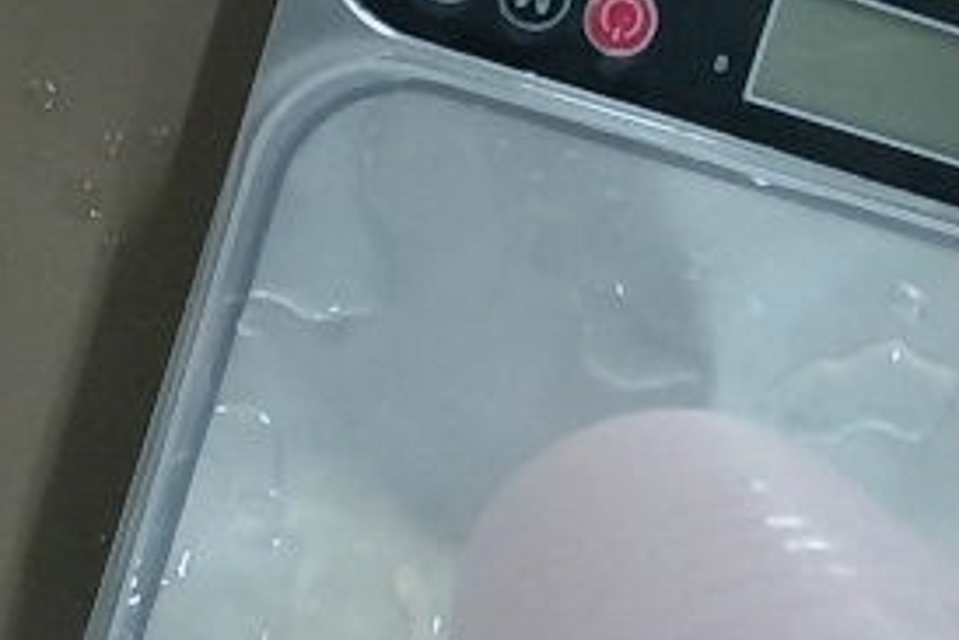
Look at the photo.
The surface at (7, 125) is 0.00 m above the table.
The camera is 0.28 m above the table.
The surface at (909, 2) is 0.02 m above the table.
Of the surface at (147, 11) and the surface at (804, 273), the surface at (804, 273) is higher.
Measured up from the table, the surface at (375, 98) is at 0.04 m.
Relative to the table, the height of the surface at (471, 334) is 0.04 m.
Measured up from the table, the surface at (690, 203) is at 0.04 m.
